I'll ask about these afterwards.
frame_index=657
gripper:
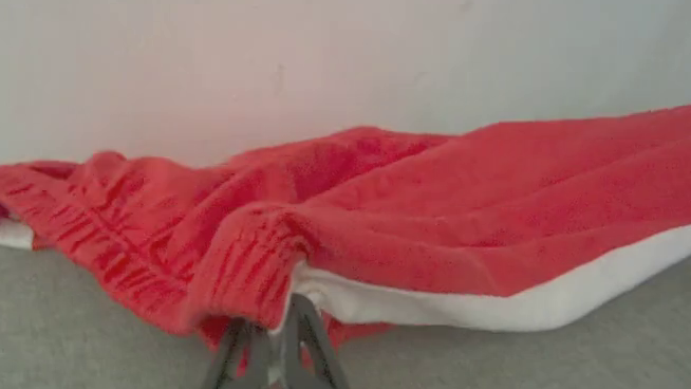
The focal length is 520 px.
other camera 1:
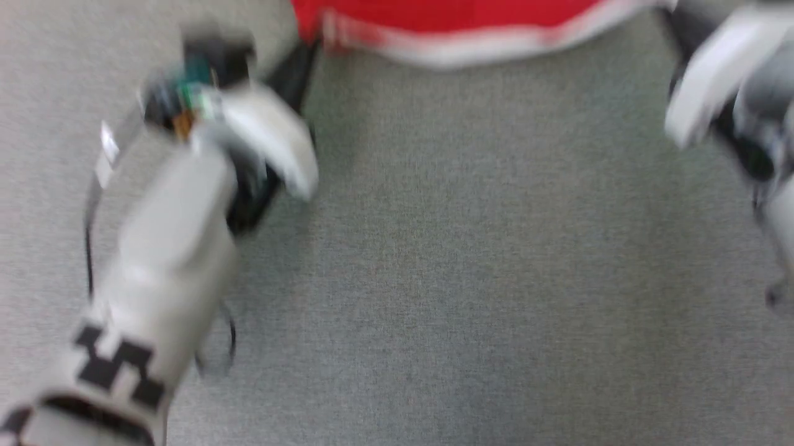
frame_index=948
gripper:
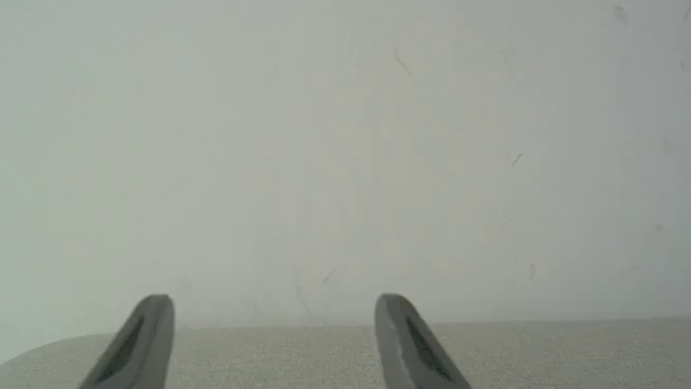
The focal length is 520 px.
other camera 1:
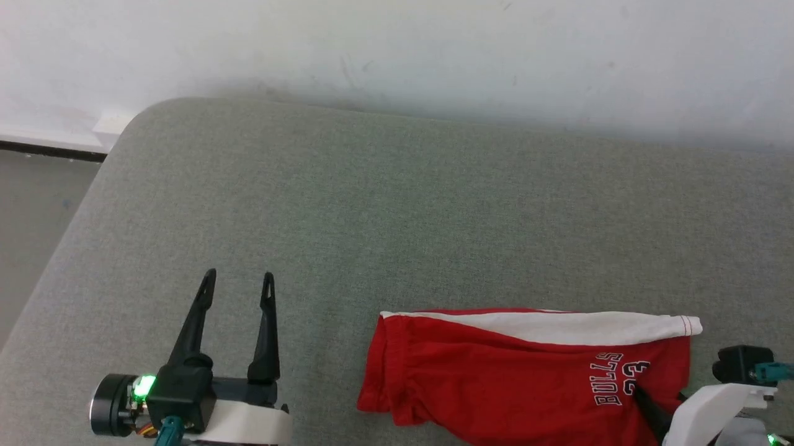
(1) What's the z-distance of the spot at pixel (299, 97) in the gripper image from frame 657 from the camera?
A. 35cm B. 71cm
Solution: A
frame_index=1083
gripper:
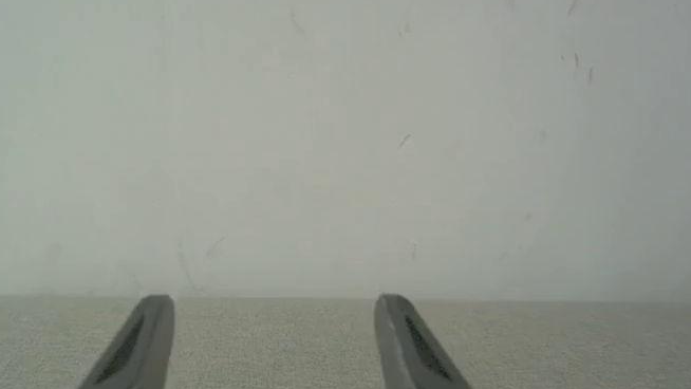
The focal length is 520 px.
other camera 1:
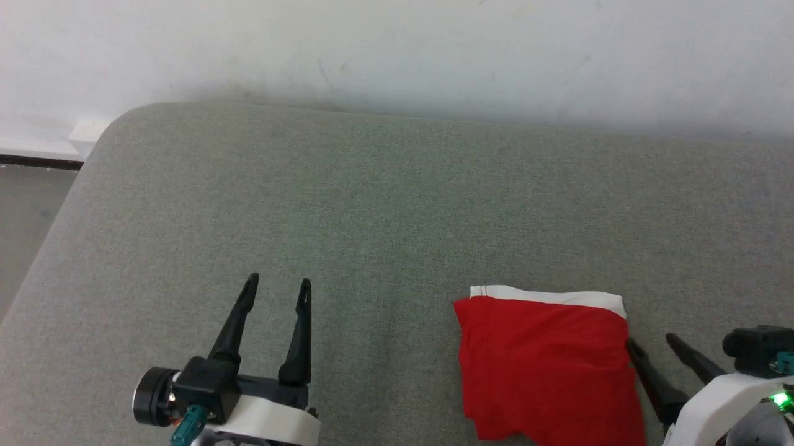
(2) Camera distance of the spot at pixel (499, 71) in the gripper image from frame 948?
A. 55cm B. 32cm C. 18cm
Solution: A
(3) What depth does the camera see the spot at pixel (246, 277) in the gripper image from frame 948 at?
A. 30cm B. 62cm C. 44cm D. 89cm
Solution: B
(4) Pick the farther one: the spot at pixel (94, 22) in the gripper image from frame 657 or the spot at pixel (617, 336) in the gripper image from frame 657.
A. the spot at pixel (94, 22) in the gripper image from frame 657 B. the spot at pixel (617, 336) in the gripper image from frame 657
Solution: A
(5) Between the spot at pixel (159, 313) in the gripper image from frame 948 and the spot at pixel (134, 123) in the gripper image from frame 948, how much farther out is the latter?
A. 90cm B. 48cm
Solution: B
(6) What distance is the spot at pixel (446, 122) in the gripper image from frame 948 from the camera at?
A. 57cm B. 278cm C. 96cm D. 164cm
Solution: A
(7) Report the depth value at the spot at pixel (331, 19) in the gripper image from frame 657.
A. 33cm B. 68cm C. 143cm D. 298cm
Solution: A
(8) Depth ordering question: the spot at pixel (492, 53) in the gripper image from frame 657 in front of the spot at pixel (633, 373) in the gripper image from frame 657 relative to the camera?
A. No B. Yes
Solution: A
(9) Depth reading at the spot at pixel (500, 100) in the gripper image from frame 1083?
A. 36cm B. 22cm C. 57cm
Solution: C
